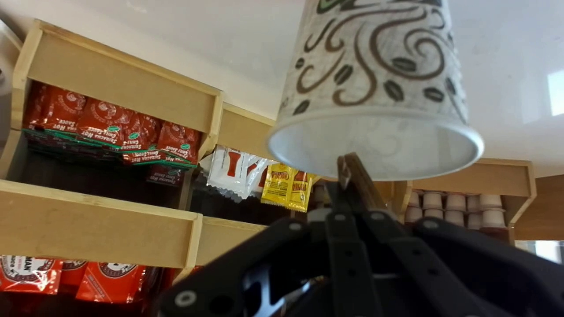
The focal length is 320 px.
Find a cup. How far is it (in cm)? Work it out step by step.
Location: (374, 83)
Edges: (283, 90), (464, 90)
Apparent size = 464 - 283 = 181 px
Real size ≈ 6.7 cm
Distance from the camera = focal length · real size / apparent size = 320 · 6.7 / 181 = 11.8 cm
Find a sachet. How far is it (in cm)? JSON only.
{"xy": [361, 178], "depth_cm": 15.5}
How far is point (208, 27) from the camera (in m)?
0.246
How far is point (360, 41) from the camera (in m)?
0.118
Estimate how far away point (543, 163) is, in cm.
44.2
